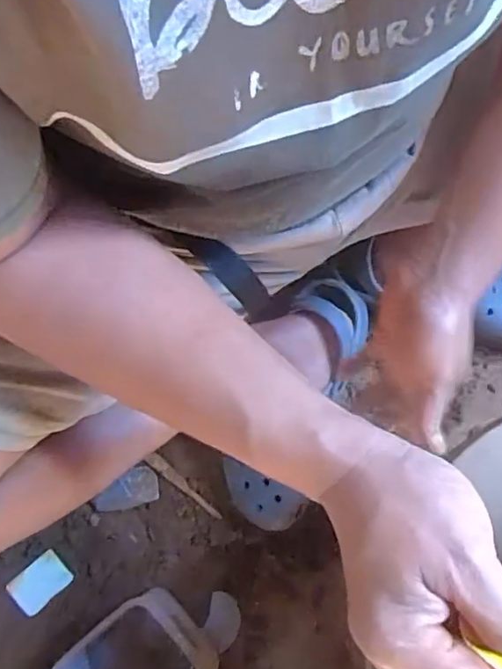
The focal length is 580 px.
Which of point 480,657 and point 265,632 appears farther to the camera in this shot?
point 265,632

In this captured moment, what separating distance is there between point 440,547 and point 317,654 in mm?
501

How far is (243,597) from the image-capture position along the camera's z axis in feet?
2.180

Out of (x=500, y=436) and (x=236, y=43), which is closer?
(x=236, y=43)

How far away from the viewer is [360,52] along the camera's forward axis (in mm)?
255

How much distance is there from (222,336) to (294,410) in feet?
0.191

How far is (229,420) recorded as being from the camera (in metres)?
0.289

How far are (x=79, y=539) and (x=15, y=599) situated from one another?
96mm

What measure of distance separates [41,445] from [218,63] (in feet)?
1.009

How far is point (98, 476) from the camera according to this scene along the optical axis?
468 millimetres

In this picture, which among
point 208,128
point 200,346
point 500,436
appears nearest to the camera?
point 208,128

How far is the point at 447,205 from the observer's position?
400 mm

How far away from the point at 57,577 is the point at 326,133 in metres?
0.609

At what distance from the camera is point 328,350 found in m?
0.582

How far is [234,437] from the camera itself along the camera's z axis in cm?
28.7

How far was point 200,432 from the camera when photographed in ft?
0.966

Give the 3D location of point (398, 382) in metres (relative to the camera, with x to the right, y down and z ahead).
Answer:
(0.119, 0.039, 0.455)

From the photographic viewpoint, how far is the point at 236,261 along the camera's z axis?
434mm

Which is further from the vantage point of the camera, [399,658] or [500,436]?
[500,436]

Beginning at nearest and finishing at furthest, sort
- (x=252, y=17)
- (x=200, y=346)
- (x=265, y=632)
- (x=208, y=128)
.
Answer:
(x=252, y=17), (x=208, y=128), (x=200, y=346), (x=265, y=632)

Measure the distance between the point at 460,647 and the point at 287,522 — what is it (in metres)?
0.407

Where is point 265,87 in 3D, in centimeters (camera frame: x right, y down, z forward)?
(0.8, -10.7, 26.0)

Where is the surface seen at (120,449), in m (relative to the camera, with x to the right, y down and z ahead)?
(-0.103, 0.093, 0.476)
